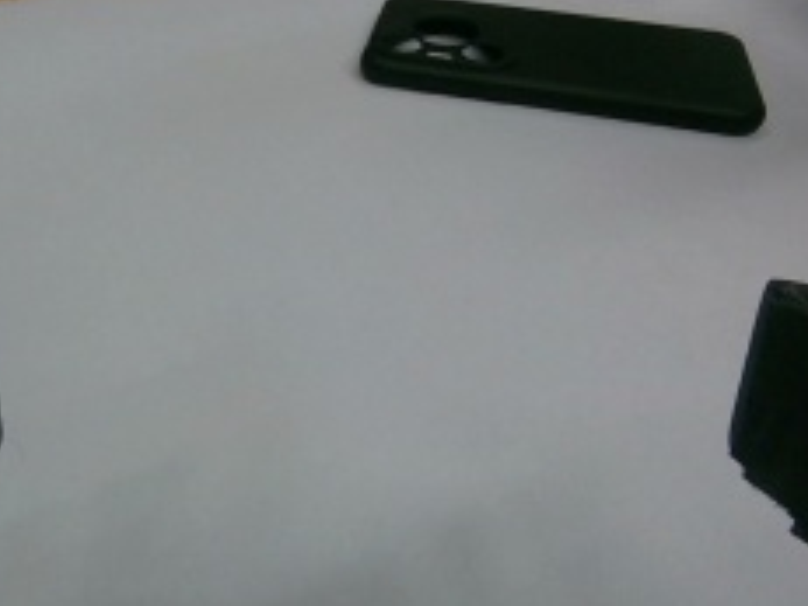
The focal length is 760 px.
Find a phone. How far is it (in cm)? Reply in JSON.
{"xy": [631, 71], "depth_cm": 31.7}
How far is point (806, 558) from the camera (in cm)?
17.3
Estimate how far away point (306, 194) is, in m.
0.271
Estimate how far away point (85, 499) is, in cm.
18.3
